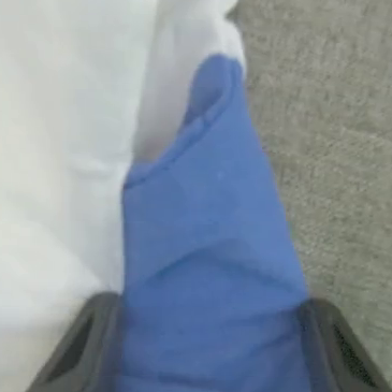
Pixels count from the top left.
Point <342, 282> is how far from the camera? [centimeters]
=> 9cm
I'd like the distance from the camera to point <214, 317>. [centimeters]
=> 10cm
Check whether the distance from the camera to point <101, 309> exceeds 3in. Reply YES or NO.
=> YES
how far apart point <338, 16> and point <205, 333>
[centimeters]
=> 6cm
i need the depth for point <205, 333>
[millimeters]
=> 98mm
